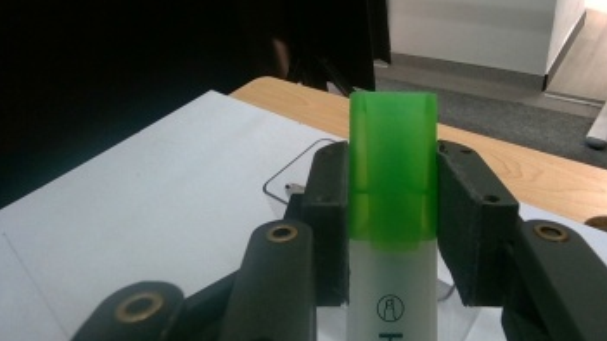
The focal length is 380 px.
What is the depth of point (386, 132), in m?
0.094
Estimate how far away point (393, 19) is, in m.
1.831
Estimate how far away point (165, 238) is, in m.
0.352
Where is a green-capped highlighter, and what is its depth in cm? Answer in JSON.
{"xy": [391, 317], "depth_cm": 9.3}
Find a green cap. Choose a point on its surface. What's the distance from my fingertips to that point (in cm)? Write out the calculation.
Where the fingertips would meet: pixel (388, 173), depth ≈ 11.2 cm
Green cap: pixel (391, 116), depth ≈ 9.4 cm
Ahead = object depth − fingertip depth = 9.4 − 11.2 = -1.8 cm
Right of the fingertips ≈ -0.1 cm
Down from the fingertips ≈ -1.5 cm
Total distance = √(ahead² + right² + down²) = √((-1.8)² + (-0.1)² + (-1.5)²) = 2.3 cm
